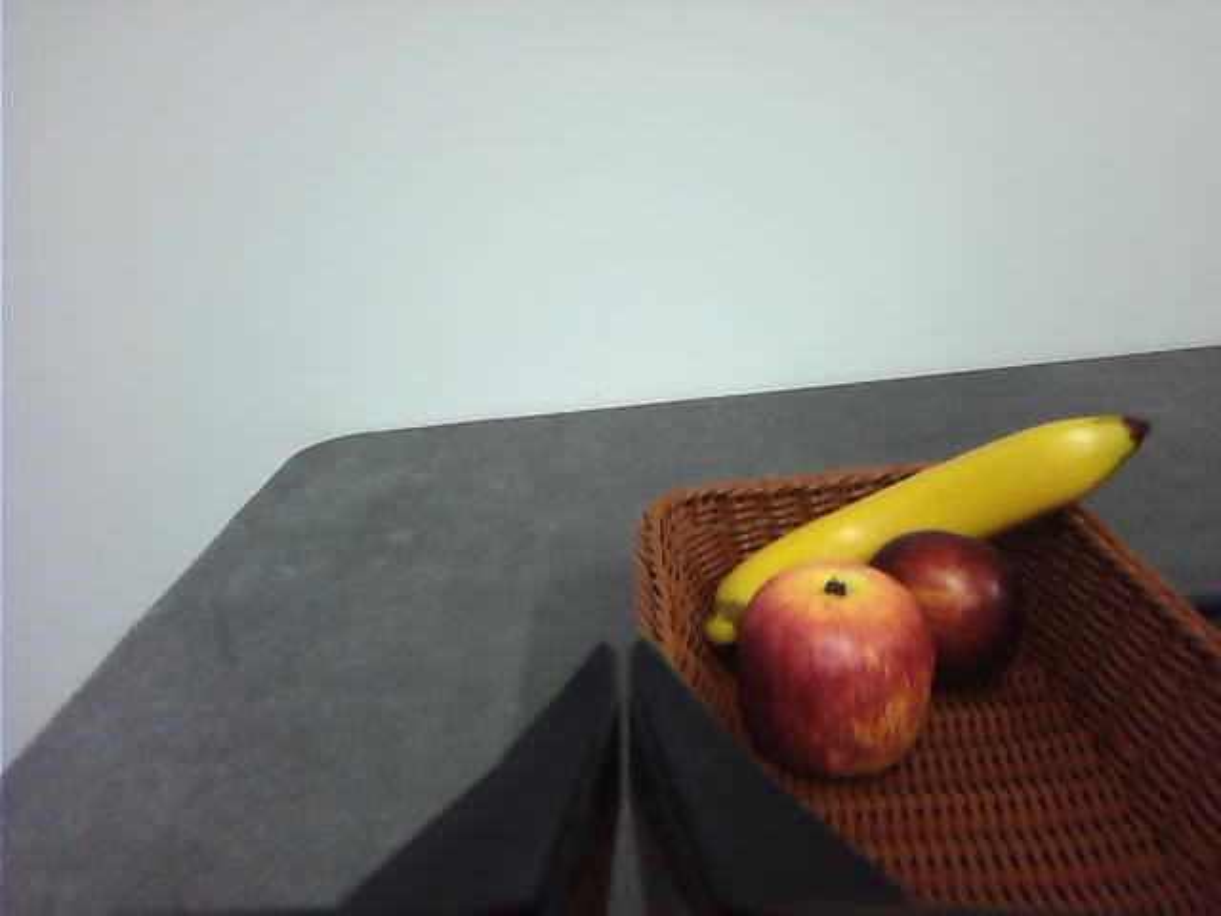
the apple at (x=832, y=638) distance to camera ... 29.4 centimetres
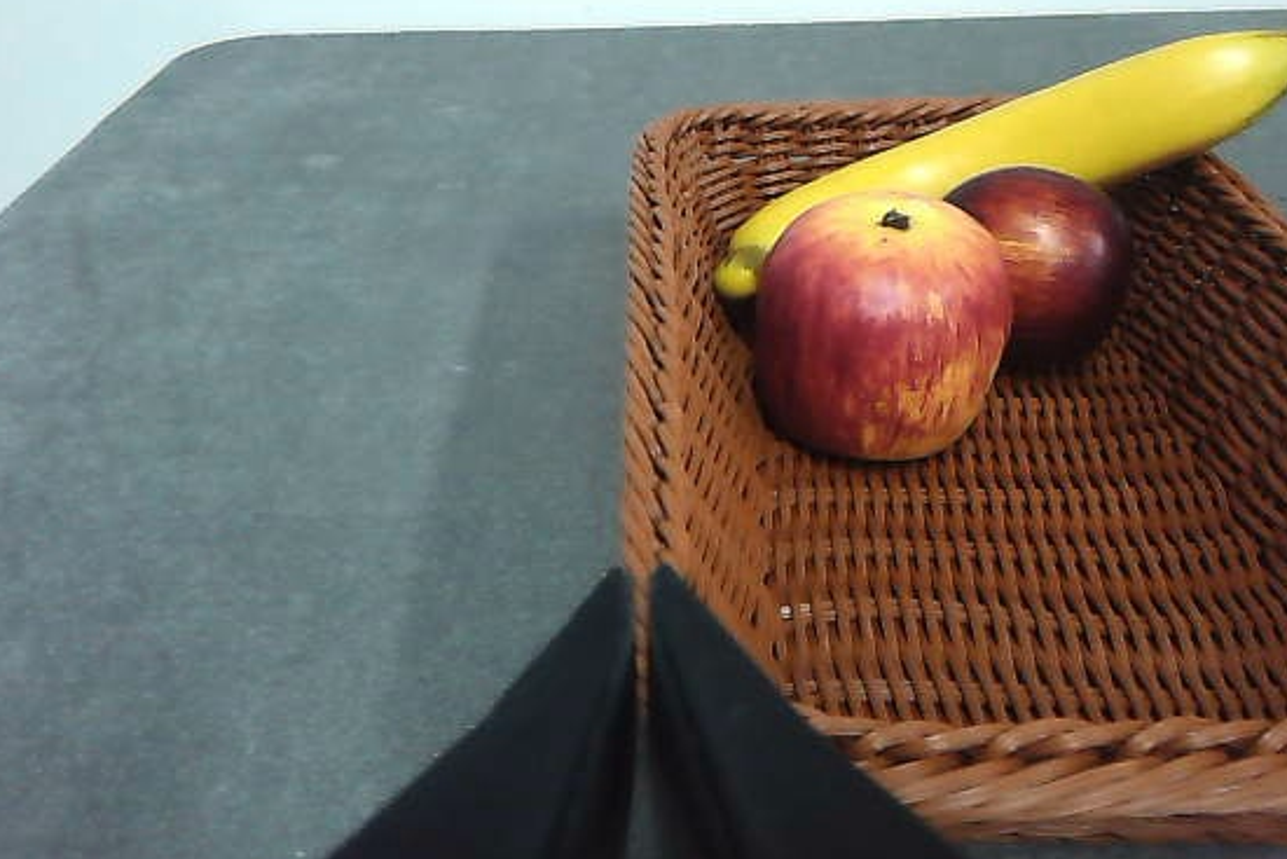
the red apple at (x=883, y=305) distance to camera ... 27.2 centimetres
